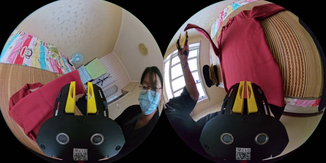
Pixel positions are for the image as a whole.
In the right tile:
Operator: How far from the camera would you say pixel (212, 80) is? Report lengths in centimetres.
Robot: I'd say 70.8 centimetres.
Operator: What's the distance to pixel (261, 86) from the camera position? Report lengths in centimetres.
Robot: Around 27.7 centimetres.
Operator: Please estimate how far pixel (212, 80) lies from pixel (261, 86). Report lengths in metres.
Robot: roughly 0.786 metres
